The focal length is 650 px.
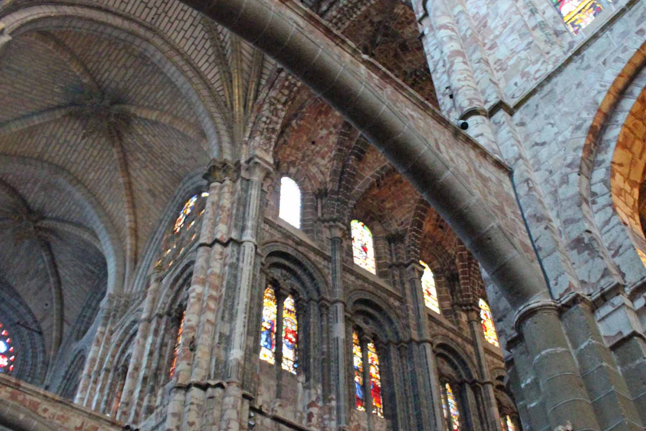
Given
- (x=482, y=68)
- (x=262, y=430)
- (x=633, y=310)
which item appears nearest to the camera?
(x=633, y=310)

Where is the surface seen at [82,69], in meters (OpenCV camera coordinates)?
(-4.77, -2.89, 13.18)

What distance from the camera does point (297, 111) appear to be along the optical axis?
13852 millimetres

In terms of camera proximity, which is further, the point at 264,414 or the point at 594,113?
the point at 264,414

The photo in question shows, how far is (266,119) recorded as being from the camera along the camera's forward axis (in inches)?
514

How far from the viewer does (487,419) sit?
12329mm

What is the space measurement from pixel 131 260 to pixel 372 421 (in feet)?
22.5

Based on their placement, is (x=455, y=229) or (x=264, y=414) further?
(x=264, y=414)

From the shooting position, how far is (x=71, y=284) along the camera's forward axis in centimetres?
1720

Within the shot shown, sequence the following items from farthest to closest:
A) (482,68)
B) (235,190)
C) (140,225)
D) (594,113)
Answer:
(140,225)
(235,190)
(482,68)
(594,113)

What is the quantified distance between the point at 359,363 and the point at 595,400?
7883 millimetres

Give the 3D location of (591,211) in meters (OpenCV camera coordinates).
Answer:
(2.12, -0.03, 5.04)

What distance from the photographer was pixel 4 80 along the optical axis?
12.6m

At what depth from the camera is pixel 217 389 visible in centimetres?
837

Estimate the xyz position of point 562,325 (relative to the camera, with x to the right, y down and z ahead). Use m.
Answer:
(1.64, 0.75, 4.34)

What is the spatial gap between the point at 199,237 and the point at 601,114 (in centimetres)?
780

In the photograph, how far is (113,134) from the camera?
1436 centimetres

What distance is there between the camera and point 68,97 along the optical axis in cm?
1356

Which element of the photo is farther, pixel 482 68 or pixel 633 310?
pixel 482 68

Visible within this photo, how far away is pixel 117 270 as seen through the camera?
569 inches

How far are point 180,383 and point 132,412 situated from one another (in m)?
1.68

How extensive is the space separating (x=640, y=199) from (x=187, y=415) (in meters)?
5.75

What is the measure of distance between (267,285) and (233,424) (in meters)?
3.49
